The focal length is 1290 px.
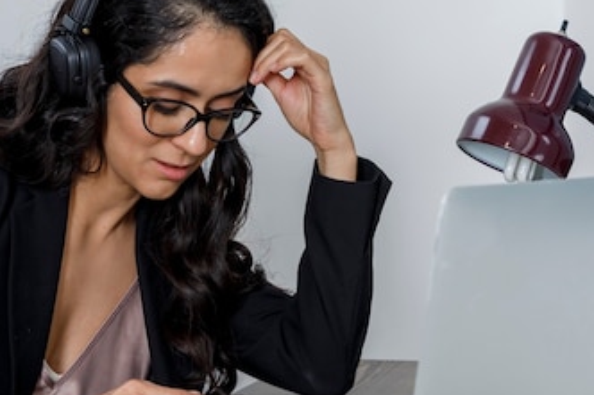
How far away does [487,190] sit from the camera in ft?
2.57

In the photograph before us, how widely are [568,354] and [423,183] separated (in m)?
1.50

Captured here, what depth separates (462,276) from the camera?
0.79 m

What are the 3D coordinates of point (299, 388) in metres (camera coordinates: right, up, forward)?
(0.00, -0.22, 1.50)

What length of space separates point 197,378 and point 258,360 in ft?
0.27

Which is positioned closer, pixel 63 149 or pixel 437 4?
pixel 63 149

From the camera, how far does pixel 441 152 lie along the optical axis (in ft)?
7.92

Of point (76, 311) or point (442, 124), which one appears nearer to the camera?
point (76, 311)

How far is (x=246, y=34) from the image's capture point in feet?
4.90

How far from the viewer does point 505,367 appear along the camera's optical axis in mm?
856

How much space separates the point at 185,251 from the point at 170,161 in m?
0.17

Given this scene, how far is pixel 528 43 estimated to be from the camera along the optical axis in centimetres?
125

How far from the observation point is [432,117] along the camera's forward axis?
2.40 meters

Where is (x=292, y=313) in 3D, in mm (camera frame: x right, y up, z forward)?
(-5, -142, 1574)

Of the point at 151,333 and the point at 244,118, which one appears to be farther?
the point at 244,118

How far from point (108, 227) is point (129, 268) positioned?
59 mm

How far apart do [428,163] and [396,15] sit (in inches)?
11.1

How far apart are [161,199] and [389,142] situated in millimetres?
910

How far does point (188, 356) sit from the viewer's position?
153cm

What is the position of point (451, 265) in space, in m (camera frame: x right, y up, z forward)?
(0.09, -0.04, 0.78)

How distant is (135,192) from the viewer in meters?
1.59
